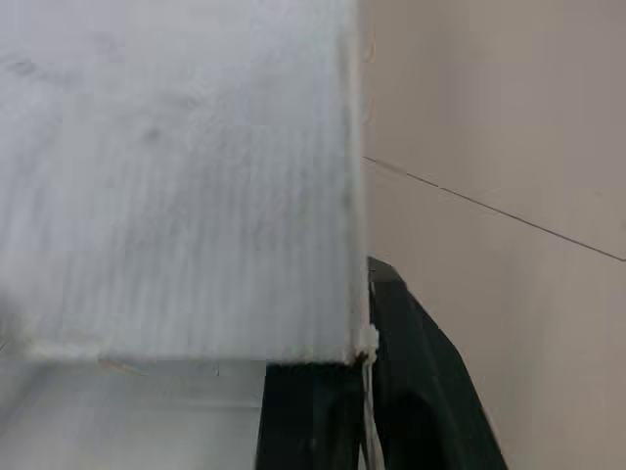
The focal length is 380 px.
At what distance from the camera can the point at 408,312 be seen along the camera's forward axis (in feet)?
0.221

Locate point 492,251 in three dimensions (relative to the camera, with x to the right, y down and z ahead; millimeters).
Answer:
(67, 6, 143)

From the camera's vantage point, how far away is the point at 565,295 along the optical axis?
0.435ft

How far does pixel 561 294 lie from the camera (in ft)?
0.436

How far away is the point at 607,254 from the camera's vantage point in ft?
0.456

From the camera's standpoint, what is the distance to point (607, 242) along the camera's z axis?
14.1 centimetres

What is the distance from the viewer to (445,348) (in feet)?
0.214

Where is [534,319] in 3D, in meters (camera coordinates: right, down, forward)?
(0.075, 0.028, 0.129)

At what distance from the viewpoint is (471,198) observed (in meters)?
0.155

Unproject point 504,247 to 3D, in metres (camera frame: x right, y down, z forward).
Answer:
(0.072, 0.004, 0.144)

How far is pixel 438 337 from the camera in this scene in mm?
66

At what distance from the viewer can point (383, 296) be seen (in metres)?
0.069
